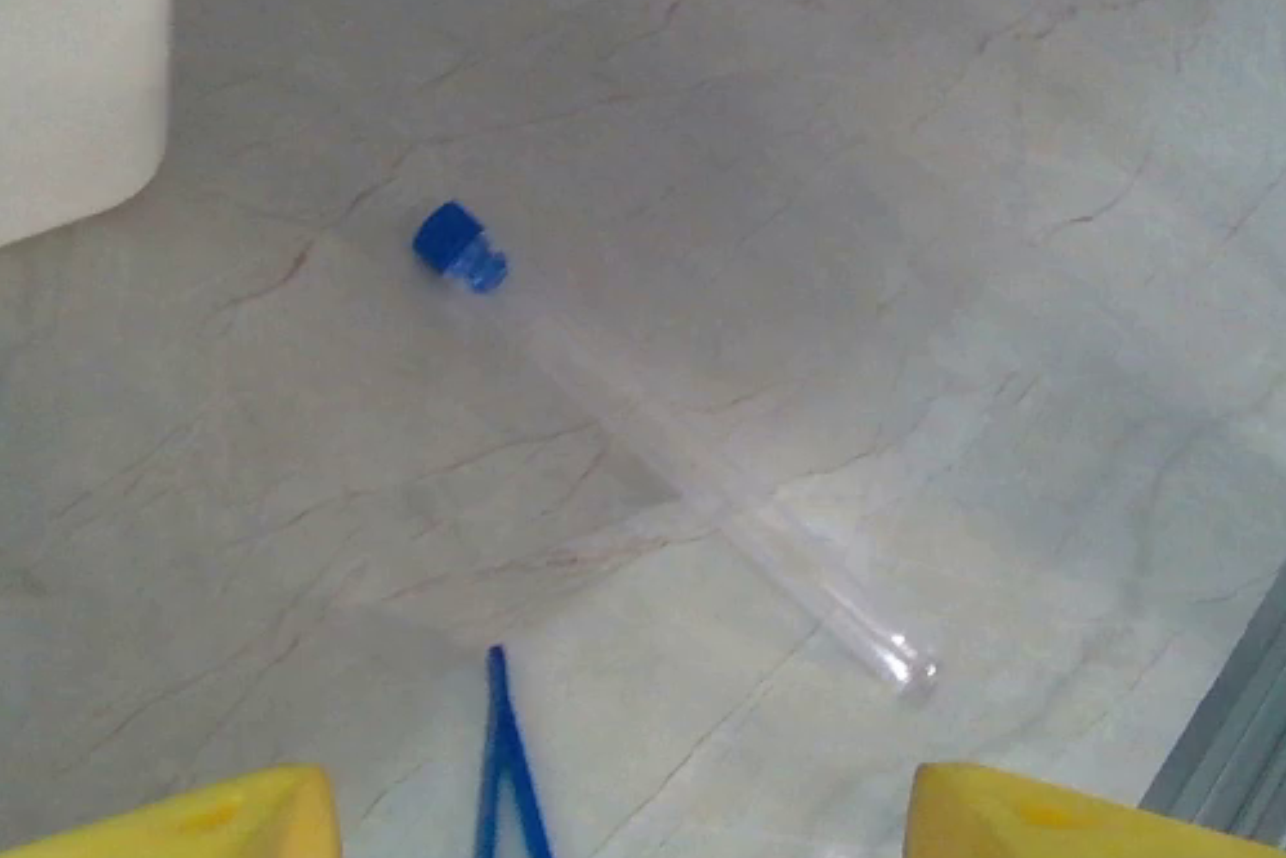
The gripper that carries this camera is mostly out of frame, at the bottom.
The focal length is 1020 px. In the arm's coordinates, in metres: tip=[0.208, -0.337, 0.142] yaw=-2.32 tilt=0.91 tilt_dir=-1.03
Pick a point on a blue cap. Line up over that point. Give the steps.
Blue cap: pixel (460, 243)
Where the gripper would land: (410, 849)
Error right in the picture ≈ -0.002 m
Error up in the picture ≈ 0.130 m
Picture right, in the arm's axes = (cos(yaw), sin(yaw)) = (cos(-2.32), sin(-2.32)) = (-0.681, -0.732)
Picture up, in the arm's axes = (-sin(yaw), cos(yaw)) = (0.732, -0.681)
Move = error right · picture right + error up · picture up = -0.002 · (-0.681, -0.732) + 0.130 · (0.732, -0.681) = (0.097, -0.087) m
Goal = tip + move = (0.208, -0.337) + (0.097, -0.087) = (0.305, -0.424) m
Distance to move = √(0.097² + (-0.087)²) = 0.130 m
Lined up before the move (within 0.02 m)? 0.130 ≥ 0.02, so no
